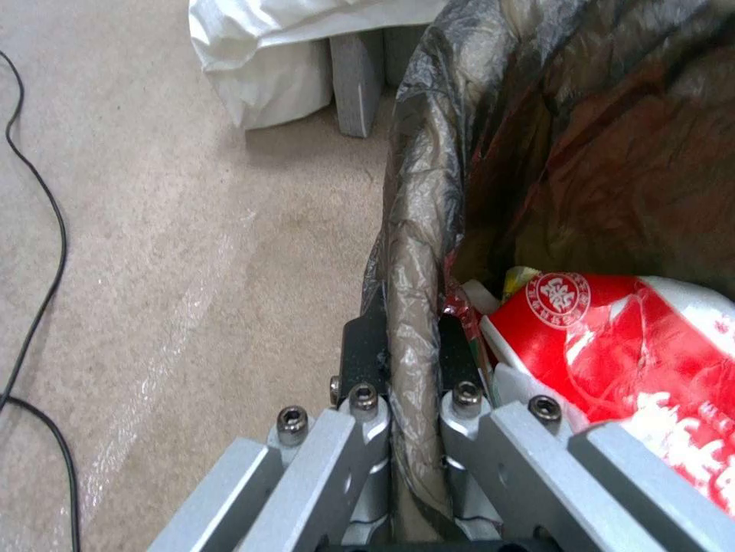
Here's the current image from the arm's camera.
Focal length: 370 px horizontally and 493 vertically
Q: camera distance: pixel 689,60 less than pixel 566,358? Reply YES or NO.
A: YES
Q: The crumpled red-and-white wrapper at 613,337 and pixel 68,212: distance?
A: 0.829 meters
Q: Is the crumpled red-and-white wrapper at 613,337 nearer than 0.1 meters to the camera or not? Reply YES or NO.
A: NO
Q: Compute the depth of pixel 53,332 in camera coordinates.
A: 0.555 meters
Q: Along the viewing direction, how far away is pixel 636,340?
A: 0.207 meters
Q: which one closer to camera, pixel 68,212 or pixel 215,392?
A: pixel 215,392
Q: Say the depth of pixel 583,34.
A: 0.152 meters
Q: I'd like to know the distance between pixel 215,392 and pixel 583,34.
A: 0.484 meters
